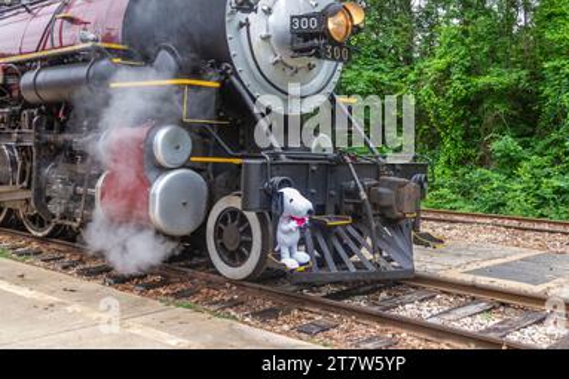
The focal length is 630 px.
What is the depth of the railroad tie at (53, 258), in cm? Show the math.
Edge pixels: (40, 260), (64, 255)
Actual size ≈ 28.0 cm
Size in pixels = √((64 - 40)² + (260 - 255)²) = 25 px
Depth = focal length · actual size / size in pixels = 630 · 28.0 / 25 = 705.6 cm
